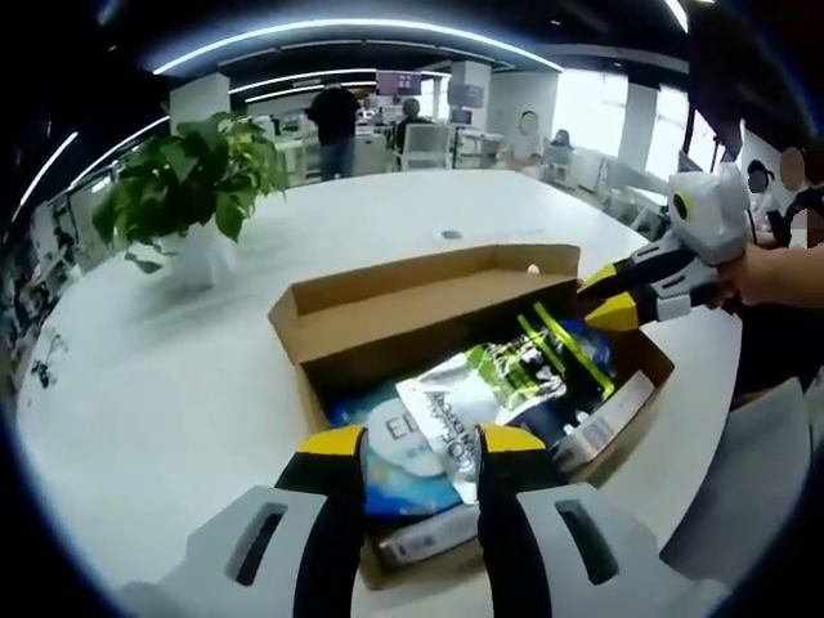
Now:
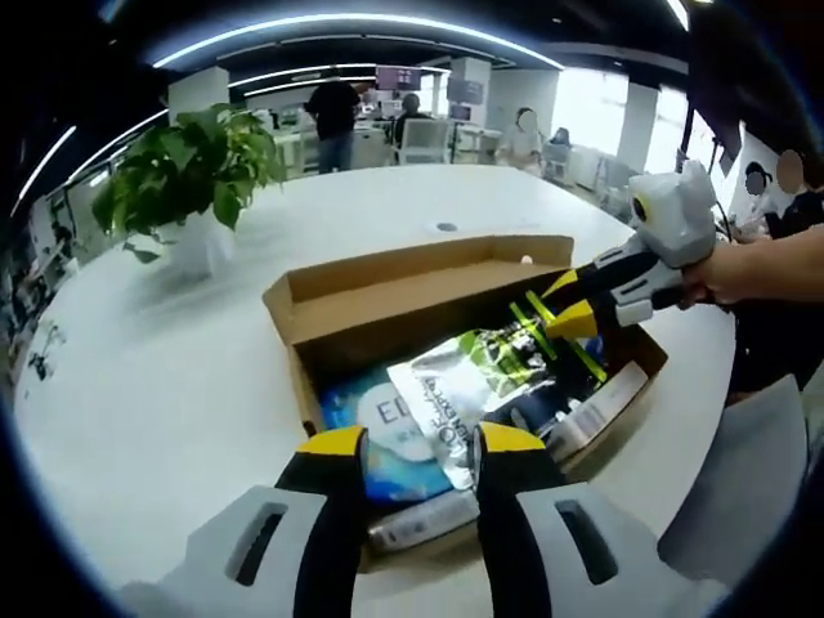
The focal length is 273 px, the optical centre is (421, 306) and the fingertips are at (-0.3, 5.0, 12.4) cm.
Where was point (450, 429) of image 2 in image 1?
[459, 444]
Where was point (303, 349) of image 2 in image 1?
[310, 367]
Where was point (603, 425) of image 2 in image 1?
[611, 437]
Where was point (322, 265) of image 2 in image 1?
[328, 277]
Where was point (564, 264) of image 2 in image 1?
[572, 274]
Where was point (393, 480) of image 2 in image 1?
[402, 496]
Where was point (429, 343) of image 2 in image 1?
[437, 357]
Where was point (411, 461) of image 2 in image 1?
[420, 477]
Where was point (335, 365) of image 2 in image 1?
[342, 381]
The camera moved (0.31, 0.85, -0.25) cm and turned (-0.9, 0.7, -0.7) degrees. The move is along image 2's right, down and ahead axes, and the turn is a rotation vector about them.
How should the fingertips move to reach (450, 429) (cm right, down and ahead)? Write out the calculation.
Same point in image 1: (459, 444)
Lens distortion: too large to triangulate
Estimated depth ≈ 18.7 cm
Right of the camera ≈ 2.1 cm
Down from the camera ≈ 9.1 cm
Offset = (right, down, depth) - fingertips = (2.1, 9.1, 18.7) - (-0.3, 5.0, 12.4) = (2.4, 4.1, 6.3) cm
Between the fingers? no
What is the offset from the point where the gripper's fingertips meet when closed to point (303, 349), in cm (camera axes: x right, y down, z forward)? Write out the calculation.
Same point in image 1: (310, 367)
Lens distortion: too large to triangulate
Estimated depth ≈ 18.0 cm
Right of the camera ≈ -8.5 cm
Down from the camera ≈ 3.0 cm
Offset = (right, down, depth) - fingertips = (-8.5, 3.0, 18.0) - (-0.3, 5.0, 12.4) = (-8.2, -2.0, 5.6) cm
Between the fingers? no
